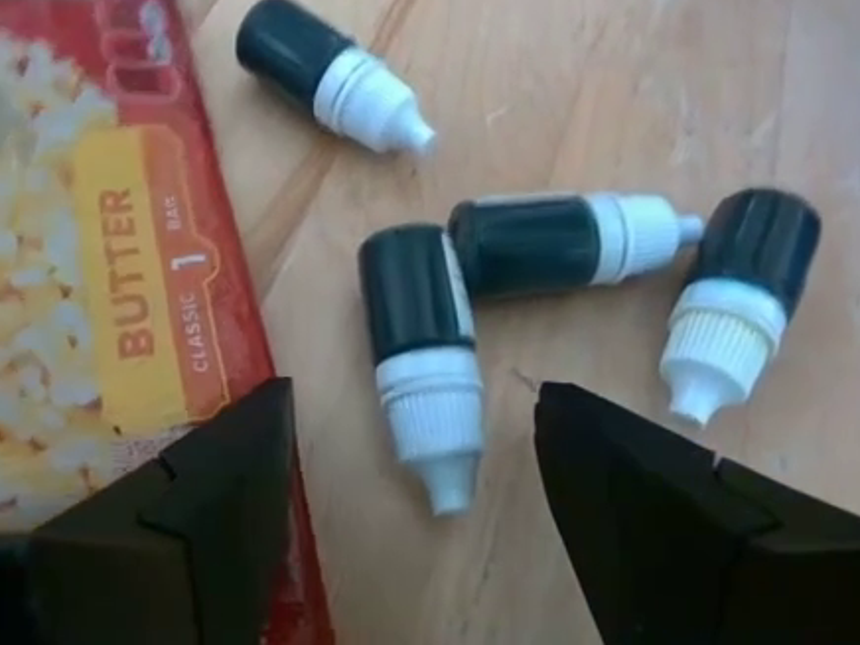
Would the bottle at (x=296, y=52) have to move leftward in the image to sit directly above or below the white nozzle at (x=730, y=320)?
No
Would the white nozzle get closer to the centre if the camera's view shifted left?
No
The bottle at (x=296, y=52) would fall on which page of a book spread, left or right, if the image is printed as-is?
Left
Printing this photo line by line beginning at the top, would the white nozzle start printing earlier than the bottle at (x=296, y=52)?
No
